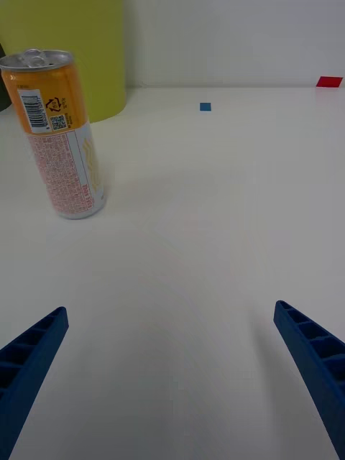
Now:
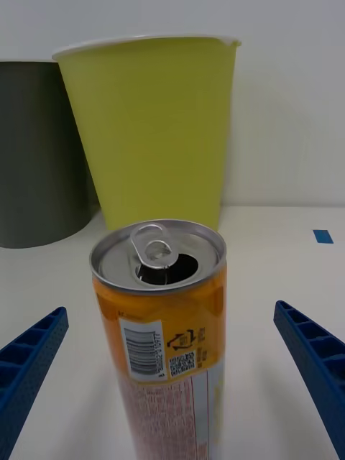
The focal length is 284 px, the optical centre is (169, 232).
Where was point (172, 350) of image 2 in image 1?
[50, 110]
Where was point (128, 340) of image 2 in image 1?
[25, 104]
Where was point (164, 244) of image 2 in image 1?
[42, 59]
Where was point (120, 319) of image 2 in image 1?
[18, 90]
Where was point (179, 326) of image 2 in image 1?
[49, 94]
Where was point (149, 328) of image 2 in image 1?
[33, 93]
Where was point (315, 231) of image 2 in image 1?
[201, 104]
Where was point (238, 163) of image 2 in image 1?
[143, 44]
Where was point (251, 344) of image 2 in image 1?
[133, 165]
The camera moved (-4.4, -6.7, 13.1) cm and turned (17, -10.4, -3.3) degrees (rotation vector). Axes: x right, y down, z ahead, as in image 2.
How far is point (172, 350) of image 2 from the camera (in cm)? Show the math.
Match in image 1: (50, 110)
Lens distortion: small
Corrected for the turn = (50, 110) rotated by (-17, 10.4, 3.3) degrees = (118, 200)
Disparity in y = 200 − 350 = -150 px
Pixels from centre = 200 − 232 = -32 px
Depth = (focal length × move down − pixels from centre × move ahead) ÷ disparity = (284 × (-6.7) − (-32) × 13.1) ÷ (-150) = (-1902.8 − (-419.2)) ÷ (-150) = -1483.6 ÷ (-150) = 9.9 cm
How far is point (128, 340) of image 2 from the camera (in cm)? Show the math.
Match in image 1: (25, 104)
Lens distortion: small
Corrected for the turn = (25, 104) rotated by (-17, 10.4, 3.3) degrees = (98, 195)
Disparity in y = 195 − 340 = -145 px
Pixels from centre = 195 − 232 = -37 px
Depth = (focal length × move down − pixels from centre × move ahead) ÷ disparity = (284 × (-6.7) − (-37) × 13.1) ÷ (-145) = (-1902.8 − (-484.7)) ÷ (-145) = -1418.1 ÷ (-145) = 9.8 cm
